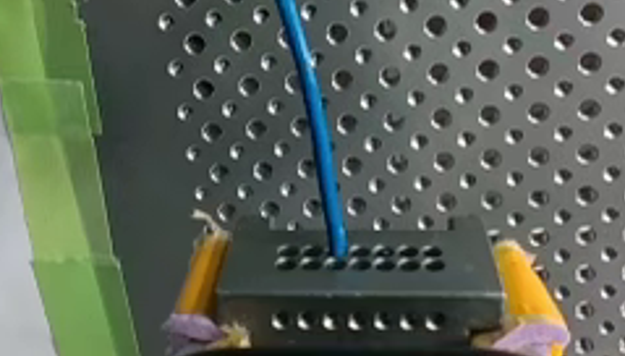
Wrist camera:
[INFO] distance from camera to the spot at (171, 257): 14.9 inches
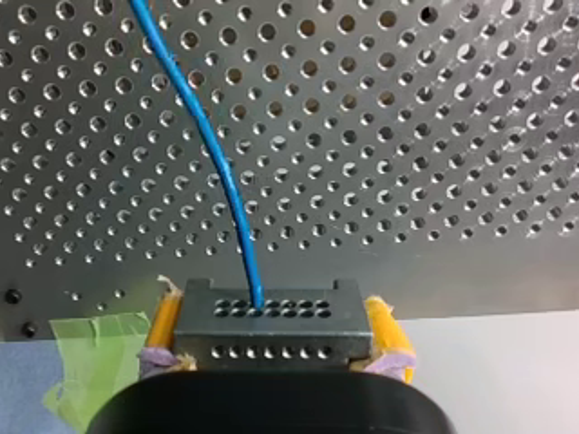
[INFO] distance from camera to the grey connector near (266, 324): 4.3 inches
